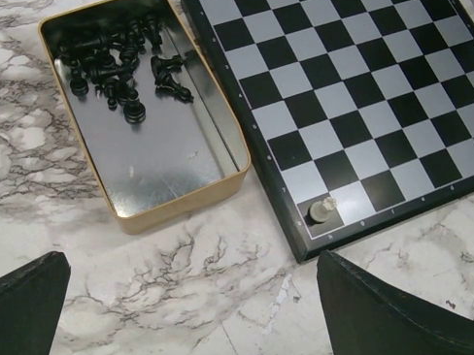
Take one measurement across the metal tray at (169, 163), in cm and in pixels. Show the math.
Physical span ~ 20.3 cm
Edges: (102, 2), (193, 210)
Span in pixels = sqrt((193 - 102)**2 + (210 - 2)**2) = 227 px
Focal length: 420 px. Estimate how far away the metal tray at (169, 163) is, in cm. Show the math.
Distance from the camera = focal length * physical span / span in pixels = 420 * 20.3 / 227 = 37.6 cm
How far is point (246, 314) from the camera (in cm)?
34.4
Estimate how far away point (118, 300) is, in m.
0.337
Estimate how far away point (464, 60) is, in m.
0.419
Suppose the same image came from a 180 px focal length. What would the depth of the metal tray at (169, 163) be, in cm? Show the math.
Distance from the camera = focal length * physical span / span in pixels = 180 * 20.3 / 227 = 16.1 cm
